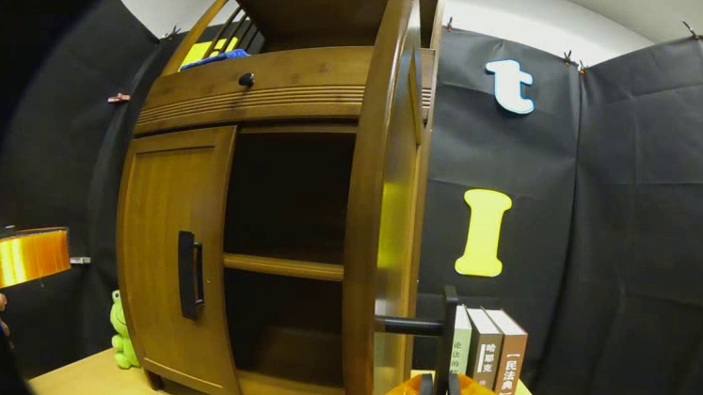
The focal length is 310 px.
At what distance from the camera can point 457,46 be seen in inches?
38.66

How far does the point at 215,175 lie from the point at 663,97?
1.150 meters

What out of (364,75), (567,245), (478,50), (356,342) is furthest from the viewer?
(478,50)

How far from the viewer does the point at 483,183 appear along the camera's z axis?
0.920m

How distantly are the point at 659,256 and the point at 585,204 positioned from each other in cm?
35.9

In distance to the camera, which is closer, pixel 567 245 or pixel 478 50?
pixel 567 245

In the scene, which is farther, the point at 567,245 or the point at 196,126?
the point at 567,245

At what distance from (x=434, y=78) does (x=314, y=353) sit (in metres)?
0.688

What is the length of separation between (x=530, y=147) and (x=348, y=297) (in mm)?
1001

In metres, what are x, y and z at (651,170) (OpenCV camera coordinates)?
(0.824, -0.133, 0.536)

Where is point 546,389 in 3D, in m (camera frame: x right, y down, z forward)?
(0.689, 0.823, 0.733)

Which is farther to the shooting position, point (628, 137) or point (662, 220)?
point (628, 137)

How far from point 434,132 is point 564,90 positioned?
59.3cm

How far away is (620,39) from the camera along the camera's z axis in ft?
3.648

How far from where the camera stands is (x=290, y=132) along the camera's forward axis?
0.429 m

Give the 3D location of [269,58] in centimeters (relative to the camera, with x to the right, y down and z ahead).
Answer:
(-15.4, -26.5, 45.2)

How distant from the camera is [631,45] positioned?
1.091 meters

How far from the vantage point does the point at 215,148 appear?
43.8cm

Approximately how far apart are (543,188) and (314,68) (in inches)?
33.97

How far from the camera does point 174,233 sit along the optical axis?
437 millimetres

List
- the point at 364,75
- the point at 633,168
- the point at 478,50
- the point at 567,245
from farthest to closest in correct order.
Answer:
the point at 478,50 → the point at 567,245 → the point at 633,168 → the point at 364,75

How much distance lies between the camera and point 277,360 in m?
0.571

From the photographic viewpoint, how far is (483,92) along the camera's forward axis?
37.26 inches
